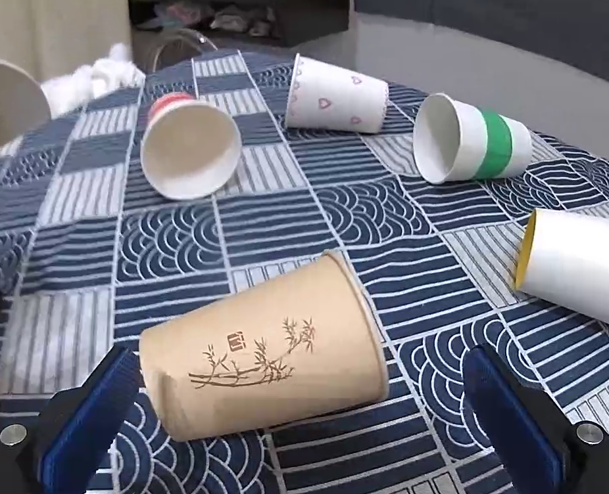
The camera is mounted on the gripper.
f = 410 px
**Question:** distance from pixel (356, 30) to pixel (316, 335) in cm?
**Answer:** Roughly 112.0 centimetres.

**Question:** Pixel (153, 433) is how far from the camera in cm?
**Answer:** Roughly 16.4 centimetres.

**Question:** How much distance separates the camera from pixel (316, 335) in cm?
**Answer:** Roughly 14.0 centimetres.

